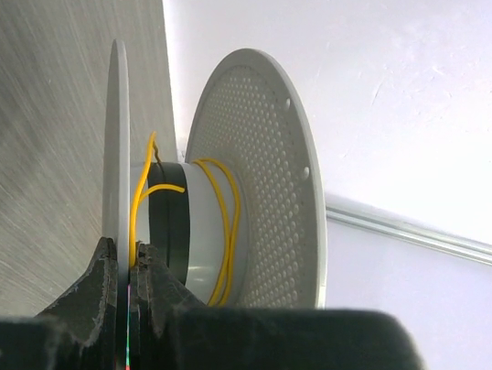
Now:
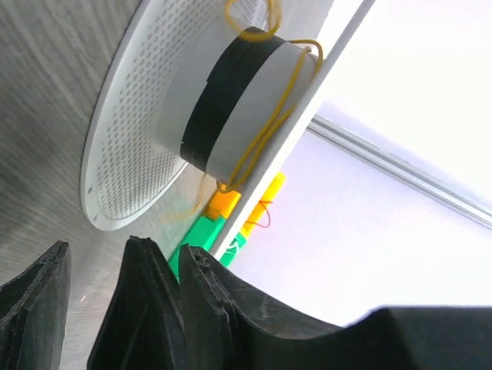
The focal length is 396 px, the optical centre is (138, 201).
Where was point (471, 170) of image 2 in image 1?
[340, 189]
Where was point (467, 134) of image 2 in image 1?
[320, 159]
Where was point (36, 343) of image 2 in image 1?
on the gripper
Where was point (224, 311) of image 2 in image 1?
on the gripper
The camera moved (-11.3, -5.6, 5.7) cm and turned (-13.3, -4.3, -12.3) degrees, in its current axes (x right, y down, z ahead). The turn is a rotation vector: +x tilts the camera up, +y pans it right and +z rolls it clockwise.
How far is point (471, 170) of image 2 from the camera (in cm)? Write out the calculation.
In image 1: (340, 189)
Lens distortion: too large to triangulate
Estimated depth: about 73.0 cm
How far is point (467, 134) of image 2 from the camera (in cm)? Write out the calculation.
In image 1: (320, 159)
Lens distortion: too large to triangulate
Estimated depth: about 66.4 cm
